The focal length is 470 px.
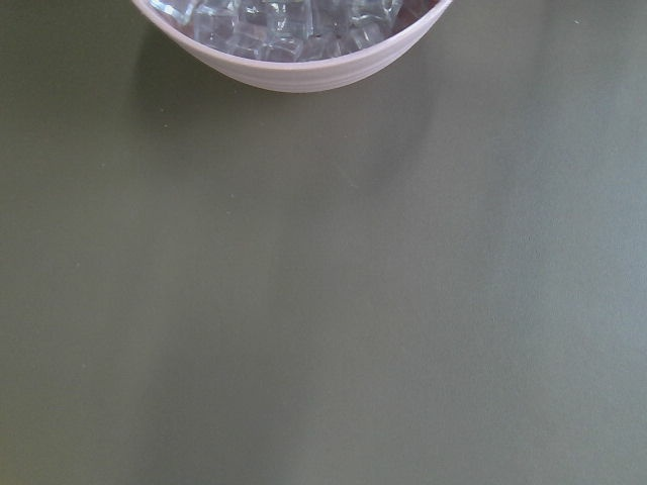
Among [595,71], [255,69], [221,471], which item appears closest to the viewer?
[255,69]

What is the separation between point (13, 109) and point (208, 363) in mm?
220

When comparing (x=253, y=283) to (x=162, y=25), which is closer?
(x=162, y=25)

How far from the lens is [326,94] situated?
314mm

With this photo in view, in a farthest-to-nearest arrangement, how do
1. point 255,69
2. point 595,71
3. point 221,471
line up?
point 595,71 → point 221,471 → point 255,69

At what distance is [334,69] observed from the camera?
0.731 feet

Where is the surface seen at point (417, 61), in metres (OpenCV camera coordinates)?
(0.062, -0.121, 0.315)

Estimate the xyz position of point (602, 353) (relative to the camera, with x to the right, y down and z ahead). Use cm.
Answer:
(17.0, 6.9, 28.6)

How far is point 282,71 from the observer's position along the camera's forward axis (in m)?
0.22

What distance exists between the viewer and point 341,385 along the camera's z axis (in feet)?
0.95

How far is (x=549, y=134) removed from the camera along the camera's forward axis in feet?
1.00

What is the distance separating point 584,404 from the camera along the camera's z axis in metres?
0.28

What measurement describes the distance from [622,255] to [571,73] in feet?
0.41

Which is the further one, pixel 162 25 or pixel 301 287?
pixel 301 287

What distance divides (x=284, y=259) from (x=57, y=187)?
0.525ft

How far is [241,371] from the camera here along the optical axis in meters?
0.29

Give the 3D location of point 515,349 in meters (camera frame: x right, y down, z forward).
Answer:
(0.117, 0.067, 0.288)

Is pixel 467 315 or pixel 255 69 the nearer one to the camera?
pixel 255 69

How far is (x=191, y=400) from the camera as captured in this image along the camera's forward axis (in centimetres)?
29.1

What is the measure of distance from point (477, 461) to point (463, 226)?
0.14m

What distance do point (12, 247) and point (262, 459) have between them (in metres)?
0.21

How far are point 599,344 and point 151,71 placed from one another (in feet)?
1.12

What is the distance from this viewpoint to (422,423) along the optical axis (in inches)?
11.19
